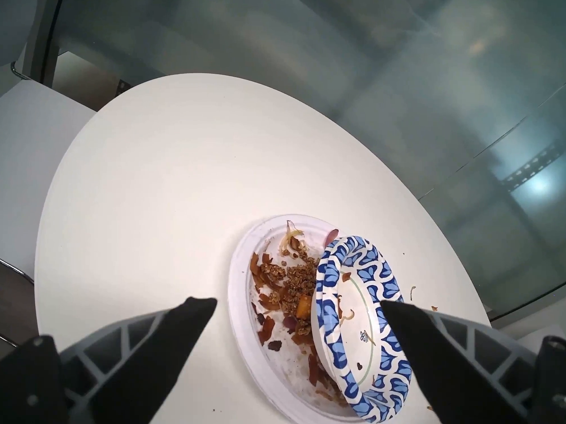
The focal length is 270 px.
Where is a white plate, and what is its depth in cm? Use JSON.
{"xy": [239, 297], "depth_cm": 24.0}
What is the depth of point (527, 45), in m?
0.628
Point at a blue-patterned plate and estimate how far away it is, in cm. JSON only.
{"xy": [355, 326], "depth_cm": 31.7}
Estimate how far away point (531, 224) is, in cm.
111.6
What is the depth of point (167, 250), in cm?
24.1
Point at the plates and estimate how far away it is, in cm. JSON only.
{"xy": [323, 312], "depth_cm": 21.0}
